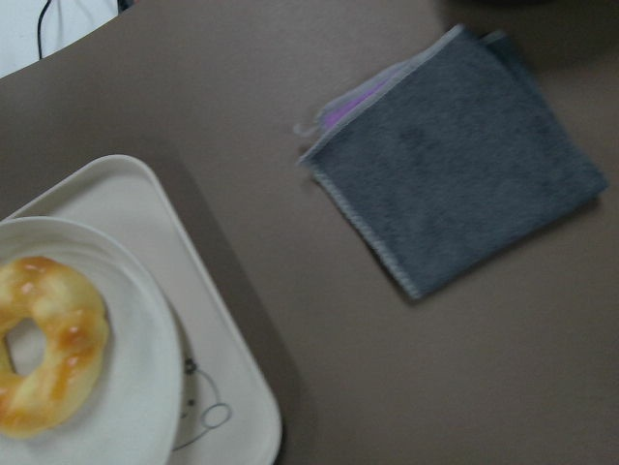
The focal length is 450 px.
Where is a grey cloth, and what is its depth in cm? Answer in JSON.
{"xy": [455, 162], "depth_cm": 25.2}
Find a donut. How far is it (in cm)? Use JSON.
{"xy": [42, 290], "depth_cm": 25.8}
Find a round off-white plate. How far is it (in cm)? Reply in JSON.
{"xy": [126, 423], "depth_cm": 25.6}
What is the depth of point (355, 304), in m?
0.26
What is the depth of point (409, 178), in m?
0.26
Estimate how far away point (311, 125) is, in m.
0.28
